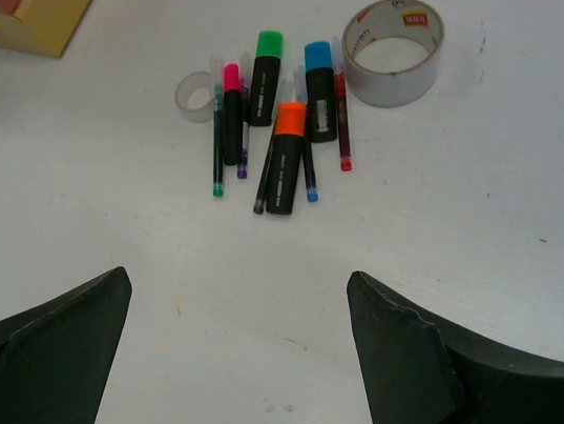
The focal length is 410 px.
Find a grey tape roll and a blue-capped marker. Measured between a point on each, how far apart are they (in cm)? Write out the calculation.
Grey tape roll: pixel (400, 17), depth ≈ 37.6 cm
Blue-capped marker: pixel (316, 53), depth ≈ 40.1 cm
Offset across the image ≈ 7.7 cm
Depth offset = 40.1 - 37.6 = 2.5 cm
Straight-line distance = √(offset across the image² + depth offset²) = √(7.7² + 2.5²) = 8.1 cm
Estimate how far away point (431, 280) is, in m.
0.33
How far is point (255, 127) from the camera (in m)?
0.41
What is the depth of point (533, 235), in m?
0.32
